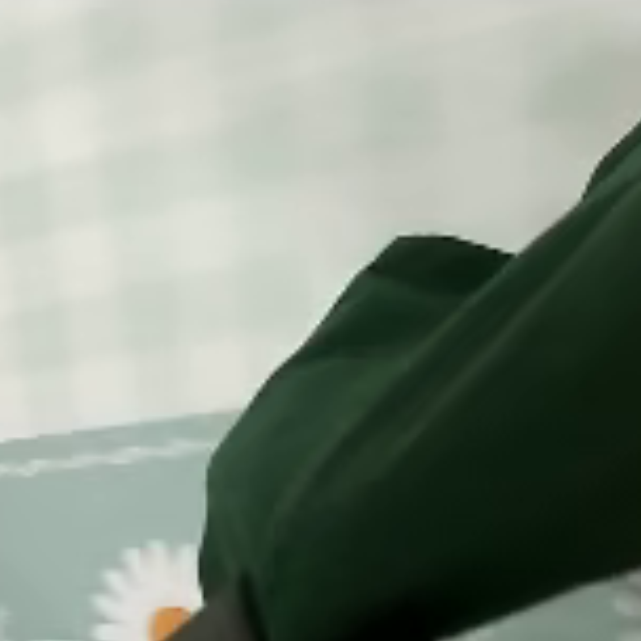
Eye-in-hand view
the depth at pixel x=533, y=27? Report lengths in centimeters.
48.2

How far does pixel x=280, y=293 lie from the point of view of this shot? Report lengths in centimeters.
54.6

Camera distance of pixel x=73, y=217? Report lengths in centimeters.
58.6

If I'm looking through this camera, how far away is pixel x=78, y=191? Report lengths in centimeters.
58.3

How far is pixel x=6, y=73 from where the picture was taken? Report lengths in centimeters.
59.2

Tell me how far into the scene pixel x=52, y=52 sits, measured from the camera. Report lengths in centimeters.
57.9

